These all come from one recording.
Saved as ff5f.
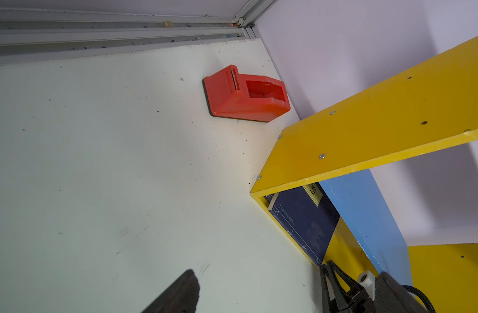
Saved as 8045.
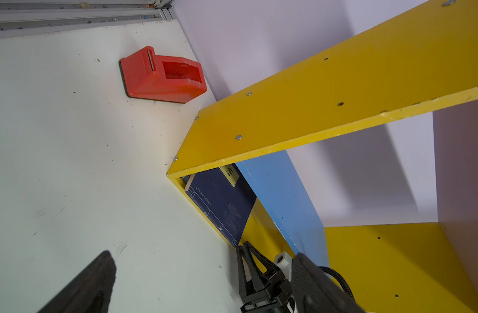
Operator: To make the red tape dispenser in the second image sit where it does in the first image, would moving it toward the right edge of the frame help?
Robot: yes
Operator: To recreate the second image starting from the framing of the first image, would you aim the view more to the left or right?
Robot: right
